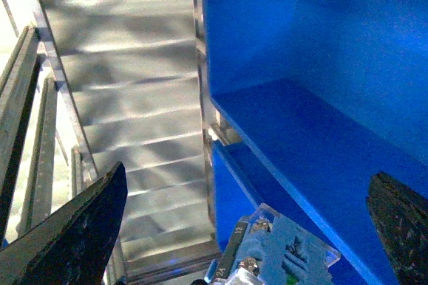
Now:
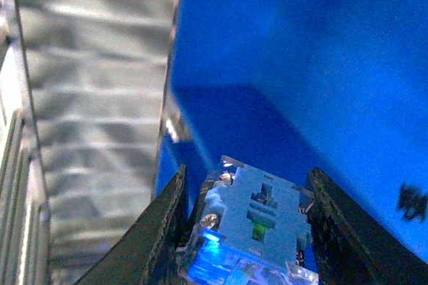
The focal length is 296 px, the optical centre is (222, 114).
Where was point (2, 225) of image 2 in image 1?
hidden
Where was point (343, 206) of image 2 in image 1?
on the gripper
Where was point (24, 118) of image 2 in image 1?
[81, 153]
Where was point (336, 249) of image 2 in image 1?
on the gripper
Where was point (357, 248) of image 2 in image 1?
on the gripper
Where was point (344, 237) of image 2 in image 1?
on the gripper
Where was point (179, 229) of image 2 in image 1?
on the gripper
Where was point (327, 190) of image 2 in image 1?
on the gripper
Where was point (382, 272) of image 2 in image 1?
on the gripper
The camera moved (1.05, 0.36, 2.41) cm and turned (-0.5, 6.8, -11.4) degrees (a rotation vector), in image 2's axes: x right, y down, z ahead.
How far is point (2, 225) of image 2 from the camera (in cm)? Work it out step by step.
In image 1: hidden, so can't triangulate
Depth ≈ 72.7 cm
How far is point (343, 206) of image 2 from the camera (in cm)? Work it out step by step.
In image 1: it moves with the camera, so can't triangulate
Depth ≈ 7.6 cm
